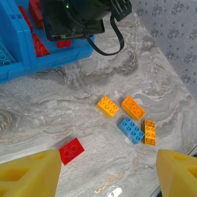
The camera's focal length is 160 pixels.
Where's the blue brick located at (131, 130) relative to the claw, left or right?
Right
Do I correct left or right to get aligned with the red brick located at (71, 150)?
Left
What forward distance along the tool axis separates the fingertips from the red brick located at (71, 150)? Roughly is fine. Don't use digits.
Seventeen centimetres
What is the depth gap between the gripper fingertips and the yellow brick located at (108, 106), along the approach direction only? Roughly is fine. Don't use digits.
Twenty-eight centimetres
